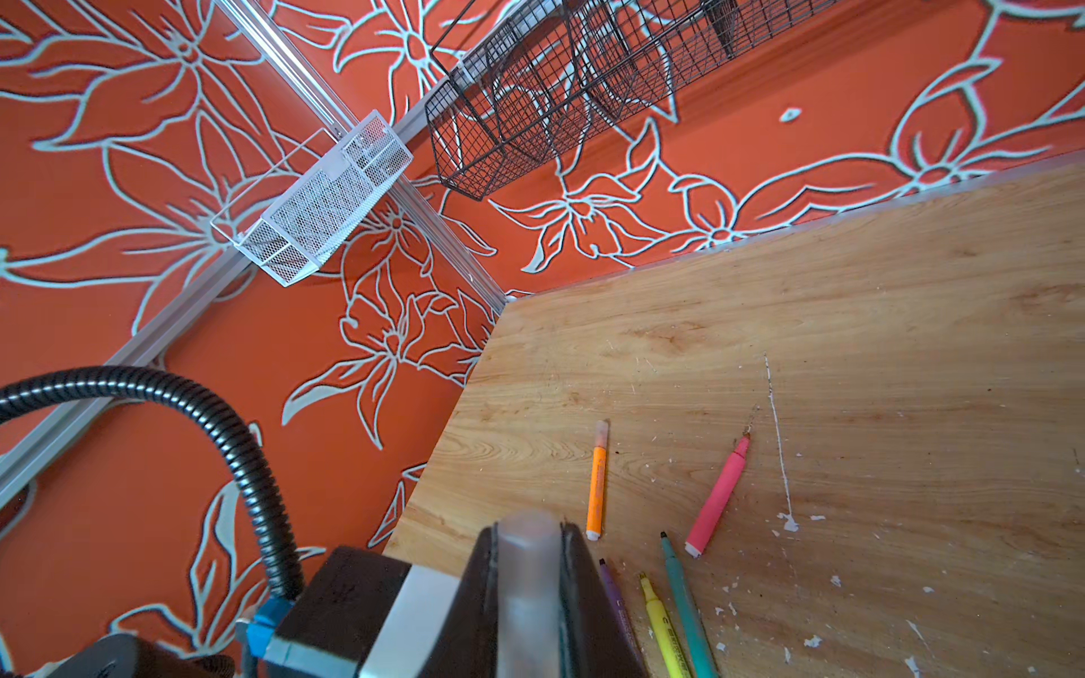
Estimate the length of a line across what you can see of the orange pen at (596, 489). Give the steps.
True size: about 13.5 cm
Edges: (593, 540), (602, 421)
Apparent size = sqrt((602 - 593)^2 + (540 - 421)^2) = 119 px
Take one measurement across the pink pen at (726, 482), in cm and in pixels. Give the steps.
True size: about 11.8 cm
Edges: (692, 552), (749, 437)
Apparent size = sqrt((749 - 692)^2 + (552 - 437)^2) = 128 px
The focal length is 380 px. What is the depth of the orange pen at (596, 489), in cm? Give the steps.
Depth = focal length * true size / apparent size = 380 * 13.5 / 119 = 43.1 cm
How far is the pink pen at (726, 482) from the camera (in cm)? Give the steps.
Depth = focal length * true size / apparent size = 380 * 11.8 / 128 = 35.0 cm
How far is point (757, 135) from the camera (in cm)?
48.1
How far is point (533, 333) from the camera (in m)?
0.745
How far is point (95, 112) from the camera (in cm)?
47.6
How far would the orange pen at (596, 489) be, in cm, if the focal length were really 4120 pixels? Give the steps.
Depth = focal length * true size / apparent size = 4120 * 13.5 / 119 = 467.4 cm
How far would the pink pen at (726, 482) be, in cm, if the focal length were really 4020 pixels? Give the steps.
Depth = focal length * true size / apparent size = 4020 * 11.8 / 128 = 370.6 cm
